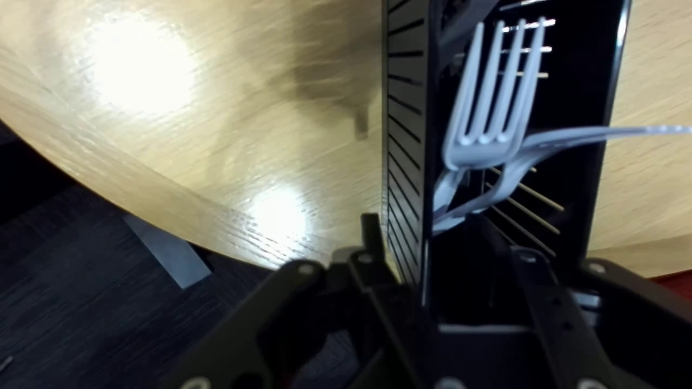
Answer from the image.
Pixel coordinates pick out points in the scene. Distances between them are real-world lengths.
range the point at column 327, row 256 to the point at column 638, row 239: 21.9cm
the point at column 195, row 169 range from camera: 22.0cm
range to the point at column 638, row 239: 27.8cm
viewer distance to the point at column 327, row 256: 24.8cm
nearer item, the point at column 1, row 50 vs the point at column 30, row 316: the point at column 1, row 50
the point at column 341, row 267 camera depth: 12.8cm
